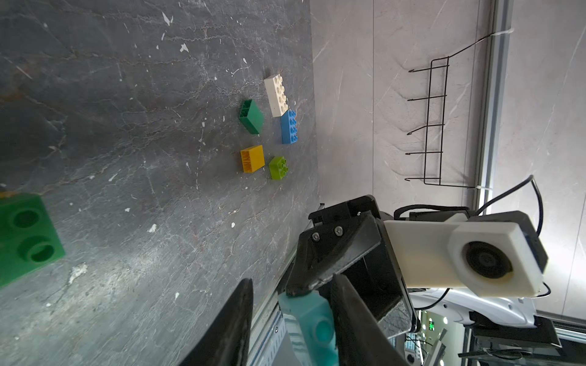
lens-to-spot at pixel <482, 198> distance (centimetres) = 57
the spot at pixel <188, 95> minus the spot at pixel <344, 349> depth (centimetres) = 14
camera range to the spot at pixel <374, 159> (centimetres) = 68
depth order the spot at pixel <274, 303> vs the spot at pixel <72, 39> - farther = spot at pixel <274, 303>
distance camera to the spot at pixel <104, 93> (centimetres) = 15
